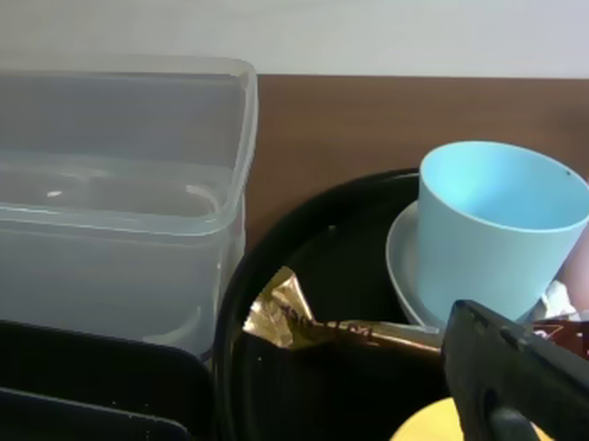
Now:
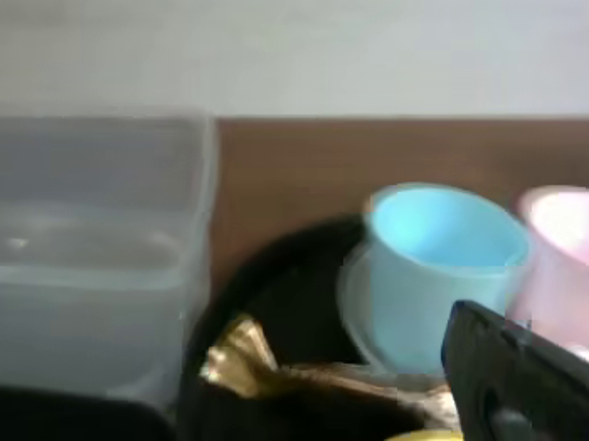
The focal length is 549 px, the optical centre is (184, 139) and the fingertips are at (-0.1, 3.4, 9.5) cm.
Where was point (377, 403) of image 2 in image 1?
[420, 358]
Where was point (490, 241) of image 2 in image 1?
[549, 197]
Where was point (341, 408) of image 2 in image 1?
[382, 359]
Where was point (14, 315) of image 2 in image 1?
[54, 258]
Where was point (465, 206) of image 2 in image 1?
[522, 160]
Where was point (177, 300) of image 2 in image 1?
[214, 249]
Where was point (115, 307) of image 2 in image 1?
[154, 252]
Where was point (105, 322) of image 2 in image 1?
[143, 267]
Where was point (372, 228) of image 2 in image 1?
[422, 182]
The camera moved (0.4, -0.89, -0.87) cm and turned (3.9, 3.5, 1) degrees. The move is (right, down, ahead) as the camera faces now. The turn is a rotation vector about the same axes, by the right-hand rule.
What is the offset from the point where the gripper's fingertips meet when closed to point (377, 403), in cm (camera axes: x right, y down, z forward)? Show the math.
Same point in image 1: (420, 358)
Lens distortion: small
With the camera's turn undone = (420, 358) rotated by (-3.9, -3.5, -1) degrees = (392, 393)
Disparity in x = 392 - 377 = 15 px
Pixels from centre = 392 - 184 = 208 px
Depth = (focal length · move right - pixels from centre · move ahead) / disparity = (549 · 0.4 - 208 · (-0.87)) / 15 = (219.6 - (-180.96)) / 15 = 400.56 / 15 = 26.7 cm
Right of the camera ≈ 9.5 cm
Down from the camera ≈ 13.0 cm
From the fingertips = (right, down, depth) - fingertips = (9.5, 13.0, 26.7) - (-0.1, 3.4, 9.5) = (9.6, 9.6, 17.2) cm
Between the fingers? no
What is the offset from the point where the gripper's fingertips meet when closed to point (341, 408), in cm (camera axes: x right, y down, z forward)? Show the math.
Same point in image 1: (382, 359)
Lens distortion: small
With the camera's turn undone = (382, 359) rotated by (-3.9, -3.5, -1) degrees = (354, 395)
Disparity in x = 354 - 341 = 13 px
Pixels from centre = 354 - 184 = 170 px
Depth = (focal length · move right - pixels from centre · move ahead) / disparity = (549 · 0.4 - 170 · (-0.87)) / 13 = (219.6 - (-147.9)) / 13 = 367.5 / 13 = 28.3 cm
Right of the camera ≈ 8.2 cm
Down from the camera ≈ 14.0 cm
From the fingertips = (right, down, depth) - fingertips = (8.2, 14.0, 28.3) - (-0.1, 3.4, 9.5) = (8.3, 10.6, 18.8) cm
Between the fingers? no
